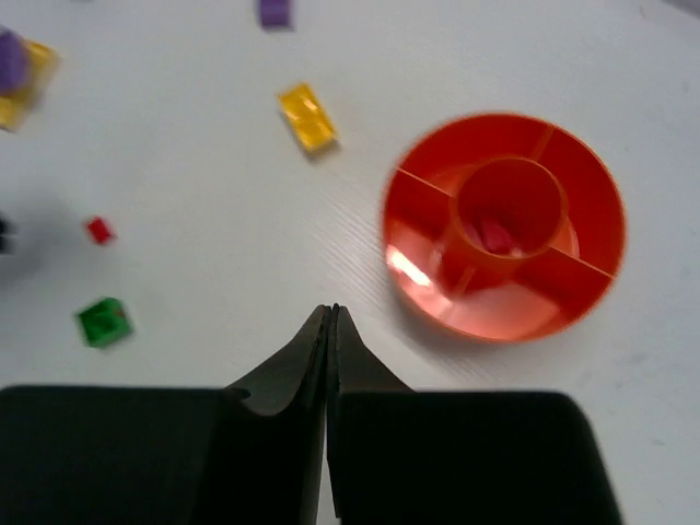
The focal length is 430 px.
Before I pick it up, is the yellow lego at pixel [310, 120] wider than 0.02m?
yep
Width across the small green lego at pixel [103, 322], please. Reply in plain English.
For the small green lego at pixel [103, 322], the width is 0.037m.
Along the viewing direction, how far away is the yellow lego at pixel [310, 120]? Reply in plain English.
The scene depth at the yellow lego at pixel [310, 120] is 0.377m.
